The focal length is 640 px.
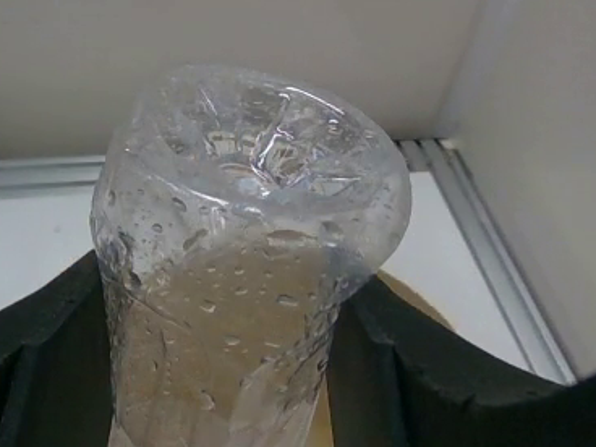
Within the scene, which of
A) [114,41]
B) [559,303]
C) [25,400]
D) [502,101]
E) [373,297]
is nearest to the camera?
[25,400]

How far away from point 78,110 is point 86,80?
47 mm

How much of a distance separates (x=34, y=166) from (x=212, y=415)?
26.63 inches

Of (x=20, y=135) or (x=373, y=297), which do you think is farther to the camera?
(x=20, y=135)

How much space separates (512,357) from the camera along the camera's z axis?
67.9cm

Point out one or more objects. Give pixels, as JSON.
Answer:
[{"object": "clear bottle", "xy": [248, 276]}]

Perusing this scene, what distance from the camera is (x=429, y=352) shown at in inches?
3.32

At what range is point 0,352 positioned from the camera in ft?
0.261

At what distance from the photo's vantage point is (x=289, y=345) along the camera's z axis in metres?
0.124

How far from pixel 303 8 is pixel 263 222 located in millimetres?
614

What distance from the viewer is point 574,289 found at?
2.230 ft

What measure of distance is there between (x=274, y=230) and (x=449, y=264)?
2.120 feet

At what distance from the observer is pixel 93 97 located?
705 mm

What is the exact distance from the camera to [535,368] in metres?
0.675

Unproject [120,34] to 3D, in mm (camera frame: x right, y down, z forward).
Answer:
(-189, -200, 650)

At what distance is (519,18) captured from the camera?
28.60 inches

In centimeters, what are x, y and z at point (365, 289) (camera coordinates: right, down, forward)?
(1.1, 1.1, 11.2)

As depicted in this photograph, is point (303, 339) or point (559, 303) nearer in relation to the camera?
point (303, 339)
